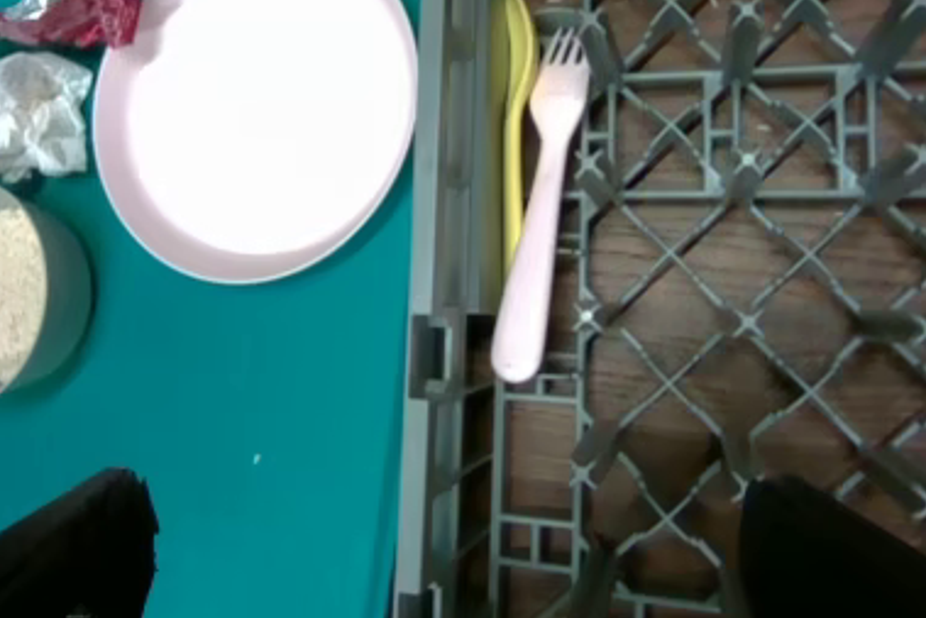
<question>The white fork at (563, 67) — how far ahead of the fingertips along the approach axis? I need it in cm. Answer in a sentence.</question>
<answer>Looking down the gripper's axis, the fingertips are behind the white fork at (563, 67) by 26.6 cm.</answer>
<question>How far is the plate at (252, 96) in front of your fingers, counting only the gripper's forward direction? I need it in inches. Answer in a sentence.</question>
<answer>For the fingertips to be even with the plate at (252, 96), the arm must advance 13.3 in.</answer>
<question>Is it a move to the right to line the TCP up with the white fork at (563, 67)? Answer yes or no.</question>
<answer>yes</answer>
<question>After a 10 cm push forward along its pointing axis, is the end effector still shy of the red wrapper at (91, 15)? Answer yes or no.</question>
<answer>yes</answer>
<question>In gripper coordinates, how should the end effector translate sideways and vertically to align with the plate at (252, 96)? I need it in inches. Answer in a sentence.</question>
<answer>Aligning the claw with the plate at (252, 96) in the end effector's frame takes 4.1 in left and 1.6 in down.</answer>
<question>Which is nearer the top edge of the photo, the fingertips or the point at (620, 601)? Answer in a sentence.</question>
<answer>The fingertips are nearer the top of the photo than the point at (620, 601).</answer>
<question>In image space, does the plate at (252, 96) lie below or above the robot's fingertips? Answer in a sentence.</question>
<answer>In the camera image, the plate at (252, 96) is above the robot's fingertips.</answer>
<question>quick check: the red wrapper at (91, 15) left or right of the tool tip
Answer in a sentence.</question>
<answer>Relative to the end effector, the red wrapper at (91, 15) falls on the left.</answer>
